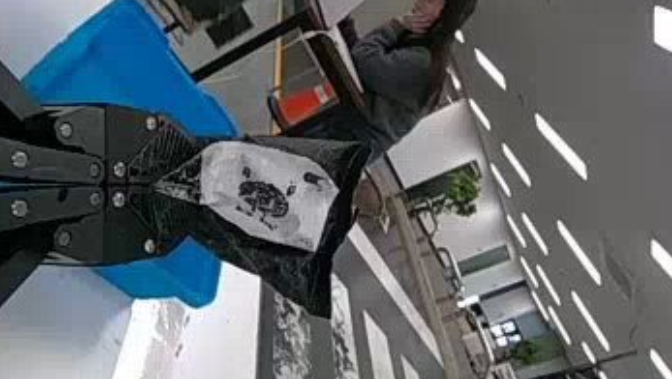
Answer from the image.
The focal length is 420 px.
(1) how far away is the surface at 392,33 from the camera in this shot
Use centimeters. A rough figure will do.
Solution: 154
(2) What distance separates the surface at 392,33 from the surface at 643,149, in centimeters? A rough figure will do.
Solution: 313
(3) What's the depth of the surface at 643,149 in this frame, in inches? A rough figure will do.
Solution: 139
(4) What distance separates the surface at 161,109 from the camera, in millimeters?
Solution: 568
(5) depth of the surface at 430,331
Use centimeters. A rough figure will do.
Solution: 659
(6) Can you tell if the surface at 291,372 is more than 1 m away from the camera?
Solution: yep
